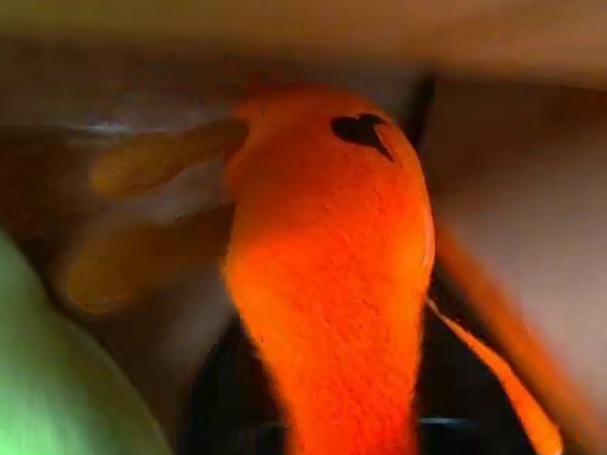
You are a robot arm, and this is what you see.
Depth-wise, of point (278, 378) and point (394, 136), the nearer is point (278, 378).
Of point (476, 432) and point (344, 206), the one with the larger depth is point (344, 206).
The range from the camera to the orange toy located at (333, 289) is 7.5 cm.
